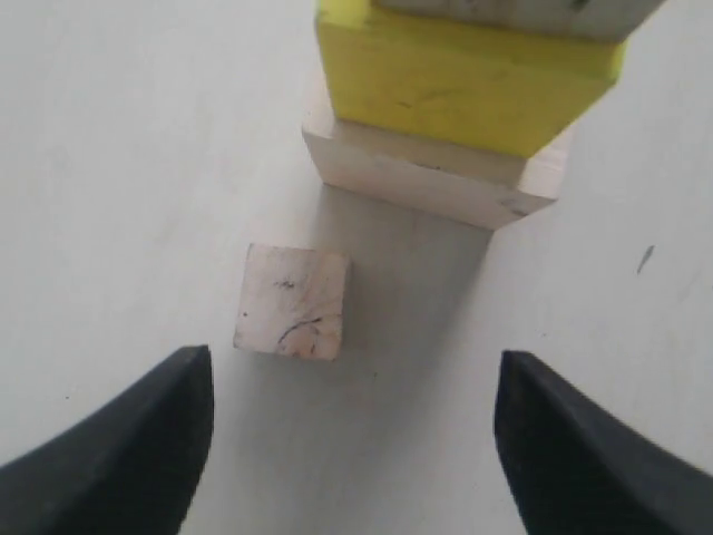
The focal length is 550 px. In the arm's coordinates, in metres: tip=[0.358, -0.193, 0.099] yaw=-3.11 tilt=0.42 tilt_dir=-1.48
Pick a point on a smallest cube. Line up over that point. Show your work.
Smallest cube: pixel (293, 287)
Going straight down, the gripper lands at: (365, 333)
Offset right in the image ≈ -0.026 m
Offset up in the image ≈ 0.021 m
Image right, in the arm's axes = (cos(yaw), sin(yaw)) = (cos(-3.11), sin(-3.11)) = (-1.000, -0.032)
Image up, in the arm's axes = (-sin(yaw), cos(yaw)) = (0.032, -1.000)
Move = offset right * image right + offset up * image up = -0.026 * (-1.000, -0.032) + 0.021 * (0.032, -1.000) = (0.027, -0.020) m
Target = tip + move = (0.358, -0.193) + (0.027, -0.020) = (0.385, -0.213) m
Distance to move = sqrt(0.027^2 + (-0.020)^2) = 0.034 m
Lined up before the move (within 0.02 m)? 0.034 >= 0.02, so no
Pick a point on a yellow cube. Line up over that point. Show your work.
Yellow cube: pixel (449, 80)
Going straight down, the gripper lands at: (365, 333)
Offset right in the image ≈ 0.019 m
Offset up in the image ≈ 0.066 m
Image right, in the arm's axes = (cos(yaw), sin(yaw)) = (cos(-3.11), sin(-3.11)) = (-1.000, -0.032)
Image up, in the arm's axes = (-sin(yaw), cos(yaw)) = (0.032, -1.000)
Move = offset right * image right + offset up * image up = 0.019 * (-1.000, -0.032) + 0.066 * (0.032, -1.000) = (-0.017, -0.067) m
Target = tip + move = (0.358, -0.193) + (-0.017, -0.067) = (0.341, -0.260) m
Distance to move = sqrt((-0.017)^2 + (-0.067)^2) = 0.069 m
Lined up before the move (within 0.02 m)? 0.069 >= 0.02, so no
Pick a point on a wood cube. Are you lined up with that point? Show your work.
Wood cube: pixel (481, 188)
Going straight down, the gripper lands at: (365, 333)
Offset right in the image ≈ 0.037 m
Offset up in the image ≈ 0.052 m
Image right, in the arm's axes = (cos(yaw), sin(yaw)) = (cos(-3.11), sin(-3.11)) = (-1.000, -0.032)
Image up, in the arm's axes = (-sin(yaw), cos(yaw)) = (0.032, -1.000)
Move = offset right * image right + offset up * image up = 0.037 * (-1.000, -0.032) + 0.052 * (0.032, -1.000) = (-0.035, -0.053) m
Target = tip + move = (0.358, -0.193) + (-0.035, -0.053) = (0.323, -0.246) m
Distance to move = sqrt((-0.035)^2 + (-0.053)^2) = 0.064 m
Lined up (within 0.02 m)? 0.064 >= 0.02, so no
